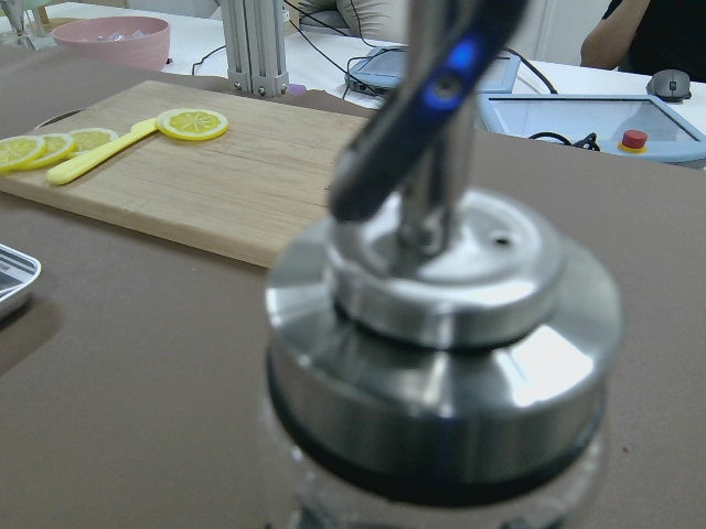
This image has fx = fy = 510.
Kindly provide the distance between pixel (485, 387) and pixel (88, 504). In cm, please. Tell me briefly.
=> The distance is about 18.4 cm.
Checking: how far is pixel (485, 387) from my camera right now in cm? Tell me briefly.
=> That's 12.1 cm.
Would pixel (687, 220) be farther from the viewpoint than pixel (188, 514)? (yes/no)
=> yes
I wonder if pixel (120, 280) is further away from the camera than pixel (236, 402). (yes/no)
=> yes
